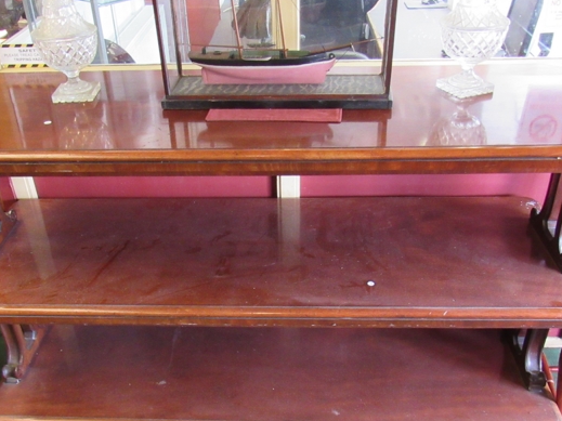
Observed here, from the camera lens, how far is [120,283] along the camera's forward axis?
1.37 metres

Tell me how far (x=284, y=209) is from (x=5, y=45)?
959 mm

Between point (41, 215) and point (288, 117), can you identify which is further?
point (41, 215)

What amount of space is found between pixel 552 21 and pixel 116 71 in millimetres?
1249

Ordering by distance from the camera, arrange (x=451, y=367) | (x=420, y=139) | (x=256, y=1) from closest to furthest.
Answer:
(x=420, y=139)
(x=256, y=1)
(x=451, y=367)

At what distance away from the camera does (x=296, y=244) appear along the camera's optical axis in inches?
59.7

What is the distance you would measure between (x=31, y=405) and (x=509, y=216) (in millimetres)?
1505

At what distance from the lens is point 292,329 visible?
1796 millimetres

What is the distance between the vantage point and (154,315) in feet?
4.23

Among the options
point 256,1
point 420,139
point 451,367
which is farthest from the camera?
point 451,367

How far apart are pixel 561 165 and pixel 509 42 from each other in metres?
0.64

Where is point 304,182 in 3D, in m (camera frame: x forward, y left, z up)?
(1.77, -0.08, 0.09)

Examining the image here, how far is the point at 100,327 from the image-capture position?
181cm

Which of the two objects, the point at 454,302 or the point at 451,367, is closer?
the point at 454,302

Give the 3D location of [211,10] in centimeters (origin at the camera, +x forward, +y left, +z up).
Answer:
(137, 17, 49)

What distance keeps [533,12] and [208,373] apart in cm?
140

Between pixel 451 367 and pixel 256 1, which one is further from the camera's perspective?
pixel 451 367

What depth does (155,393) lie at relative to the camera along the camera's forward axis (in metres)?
1.58

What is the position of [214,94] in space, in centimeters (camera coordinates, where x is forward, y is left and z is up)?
(134, 16, 28)

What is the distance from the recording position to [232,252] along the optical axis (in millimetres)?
1489

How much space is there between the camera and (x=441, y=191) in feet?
5.87

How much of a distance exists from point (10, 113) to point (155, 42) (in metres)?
0.48

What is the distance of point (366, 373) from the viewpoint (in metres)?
1.63
